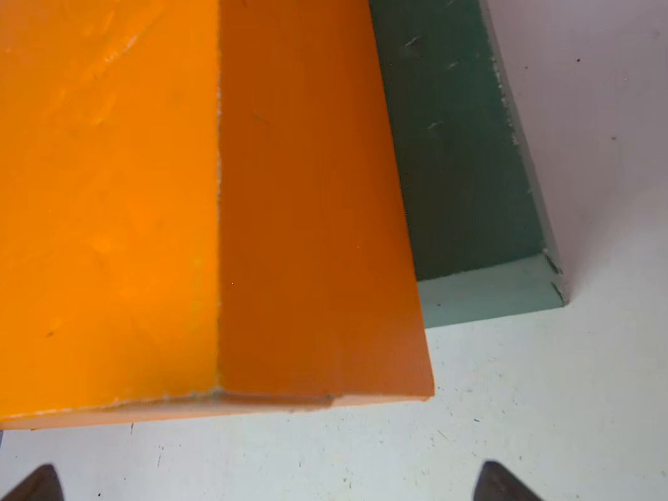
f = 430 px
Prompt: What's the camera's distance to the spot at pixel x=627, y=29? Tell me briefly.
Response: The depth of the spot at pixel x=627, y=29 is 11.4 inches.

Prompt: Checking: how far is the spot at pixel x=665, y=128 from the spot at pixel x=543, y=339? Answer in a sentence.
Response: Going straight from the spot at pixel x=665, y=128 to the spot at pixel x=543, y=339 covers 5.0 inches.

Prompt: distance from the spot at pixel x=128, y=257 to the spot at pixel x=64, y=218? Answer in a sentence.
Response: The spot at pixel x=128, y=257 and the spot at pixel x=64, y=218 sit about 1.6 inches from each other.

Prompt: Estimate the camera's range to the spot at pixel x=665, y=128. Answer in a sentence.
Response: Seen from the camera, the spot at pixel x=665, y=128 lies at a depth of 10.5 inches.

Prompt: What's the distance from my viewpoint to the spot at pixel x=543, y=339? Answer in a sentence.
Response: The photo places the spot at pixel x=543, y=339 at a depth of 10.5 inches.

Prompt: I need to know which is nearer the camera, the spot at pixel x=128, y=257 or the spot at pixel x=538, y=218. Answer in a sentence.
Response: Of the spot at pixel x=538, y=218 and the spot at pixel x=128, y=257, the one nearer the lens is the spot at pixel x=128, y=257.

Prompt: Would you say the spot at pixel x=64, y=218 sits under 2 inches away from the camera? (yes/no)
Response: no

